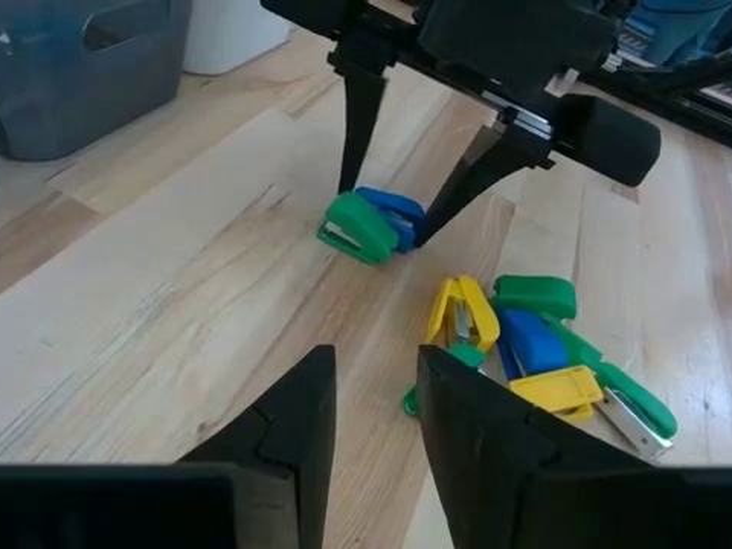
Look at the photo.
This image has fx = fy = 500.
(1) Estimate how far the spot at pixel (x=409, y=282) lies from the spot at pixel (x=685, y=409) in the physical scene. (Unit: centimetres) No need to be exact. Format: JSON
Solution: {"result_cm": 15}
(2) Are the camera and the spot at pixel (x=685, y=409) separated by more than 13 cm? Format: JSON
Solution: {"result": true}
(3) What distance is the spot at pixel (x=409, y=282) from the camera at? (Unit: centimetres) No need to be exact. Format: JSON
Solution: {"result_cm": 25}
